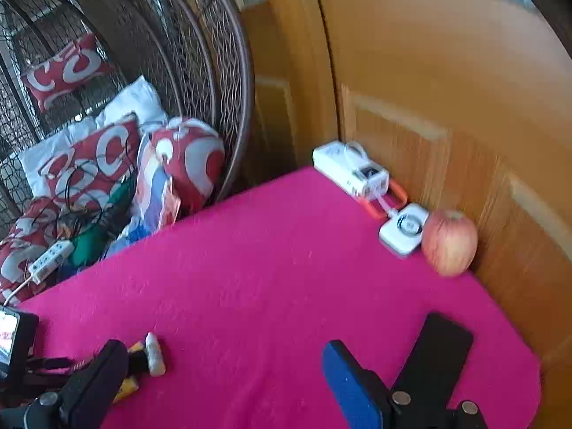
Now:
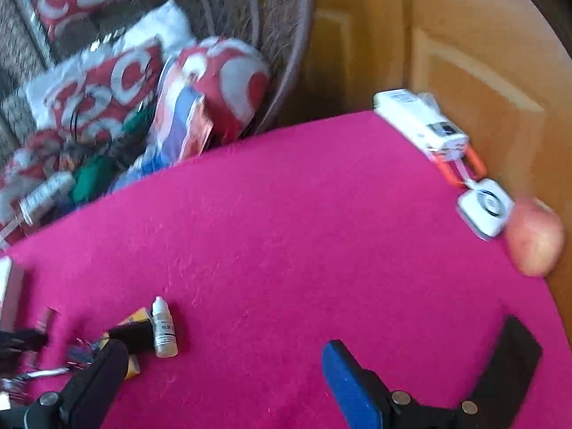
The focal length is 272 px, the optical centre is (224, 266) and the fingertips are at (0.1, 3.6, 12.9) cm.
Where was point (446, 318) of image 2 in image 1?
[375, 322]
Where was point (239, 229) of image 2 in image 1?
[208, 277]
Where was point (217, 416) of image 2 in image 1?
[195, 417]
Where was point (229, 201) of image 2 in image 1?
[199, 257]
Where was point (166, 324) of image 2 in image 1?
[156, 351]
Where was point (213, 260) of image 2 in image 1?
[189, 302]
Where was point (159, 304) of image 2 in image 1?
[150, 337]
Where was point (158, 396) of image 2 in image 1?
[151, 407]
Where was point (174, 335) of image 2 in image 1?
[162, 359]
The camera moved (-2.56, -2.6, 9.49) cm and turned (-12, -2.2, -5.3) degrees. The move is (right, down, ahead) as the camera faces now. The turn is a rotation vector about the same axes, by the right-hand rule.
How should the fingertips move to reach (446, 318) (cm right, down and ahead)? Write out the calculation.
Match in image 1: (375, 322)
Lens distortion: too large to triangulate
Depth ≈ 19.2 cm
Right of the camera ≈ 21.4 cm
Down from the camera ≈ 5.0 cm
From the fingertips = (right, down, depth) − fingertips = (21.4, 5.0, 19.2) − (0.1, 3.6, 12.9) = (21.3, 1.4, 6.3) cm
If I closed now, would that point be between the fingertips? no
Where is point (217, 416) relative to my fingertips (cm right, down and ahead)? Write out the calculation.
Match in image 1: (195, 417)
Lens distortion: significant, but it mostly cancels in the depth
Without the rotation = (195, 417) rotated by (12, 2.2, 5.3) degrees = (197, 347)
Disparity in y = 347 − 416 = -69 px
Pixels from centre = 347 − 266 = 81 px
Depth = (focal length × move down − pixels from centre × move ahead) ÷ disparity = (272 × (-2.6) − 81 × 9.49) ÷ (-69) = (-707.2 − 768.69) ÷ (-69) = -1475.89 ÷ (-69) = 21.4 cm
Right of the camera ≈ -0.6 cm
Down from the camera ≈ 13.3 cm
From the fingertips = (right, down, depth) − fingertips = (-0.6, 13.3, 21.4) − (0.1, 3.6, 12.9) = (-0.7, 9.7, 8.5) cm
If I closed now, would that point be between the fingertips? no
